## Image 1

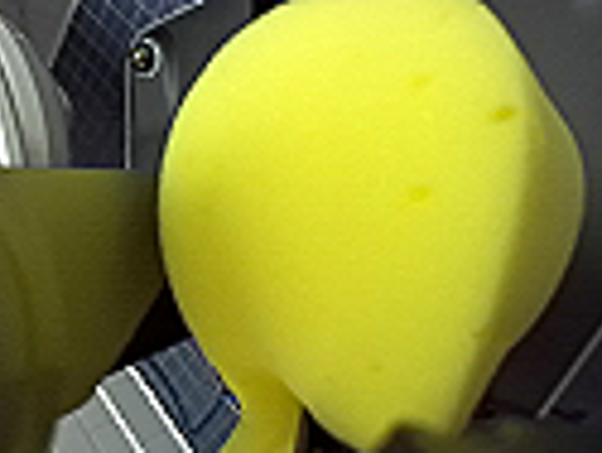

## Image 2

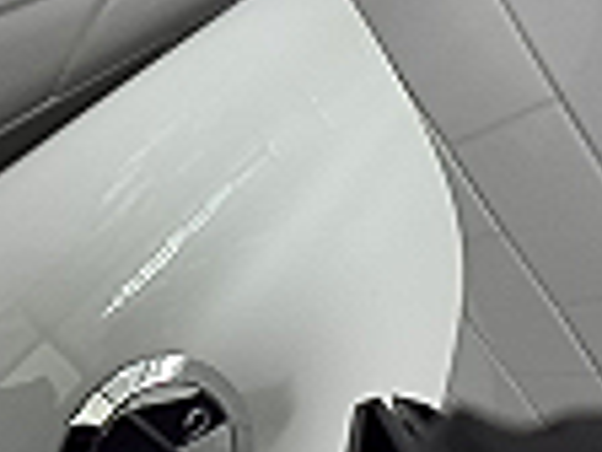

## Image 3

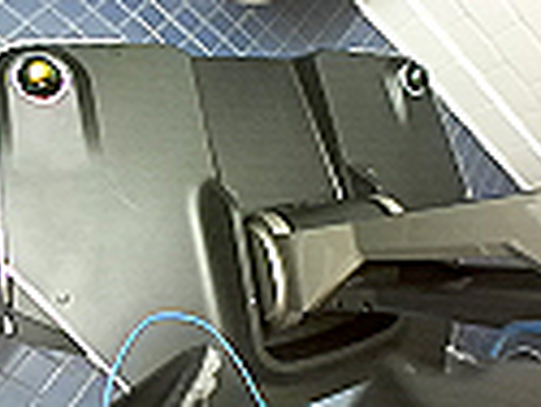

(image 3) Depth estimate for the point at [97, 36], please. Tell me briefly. The point at [97, 36] is at a depth of 72.9 centimeters.
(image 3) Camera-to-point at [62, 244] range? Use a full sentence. The photo places the point at [62, 244] at a depth of 37.1 centimeters.
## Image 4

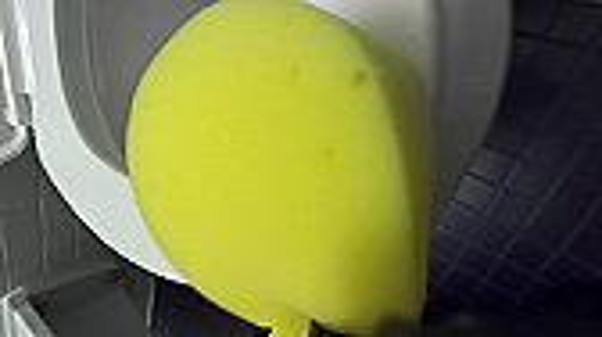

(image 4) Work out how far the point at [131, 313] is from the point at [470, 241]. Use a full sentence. The point at [470, 241] lies at a distance from the point at [131, 313] of about 100.1 centimeters.
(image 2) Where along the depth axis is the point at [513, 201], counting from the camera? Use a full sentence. From where the picture was taken, the point at [513, 201] is about 35.5 centimeters away.
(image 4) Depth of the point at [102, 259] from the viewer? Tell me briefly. The depth of the point at [102, 259] is 99.4 centimeters.
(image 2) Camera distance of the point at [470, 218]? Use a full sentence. As far as I can tell, the point at [470, 218] is 38.2 centimeters from the camera.
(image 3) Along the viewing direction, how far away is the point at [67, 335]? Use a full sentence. The point at [67, 335] lies at roughly 39.4 centimeters from the camera.
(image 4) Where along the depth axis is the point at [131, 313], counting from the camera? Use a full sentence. Along the camera's viewing axis, the point at [131, 313] is 99.4 centimeters out.
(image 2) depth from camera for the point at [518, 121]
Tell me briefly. The point at [518, 121] sits 32.0 centimeters from the camera.
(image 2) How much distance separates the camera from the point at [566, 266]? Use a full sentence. The camera is separated from the point at [566, 266] by 36.2 centimeters.
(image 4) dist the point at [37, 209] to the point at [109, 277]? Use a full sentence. As the crow flies, the point at [37, 209] to the point at [109, 277] is 34.3 centimeters.
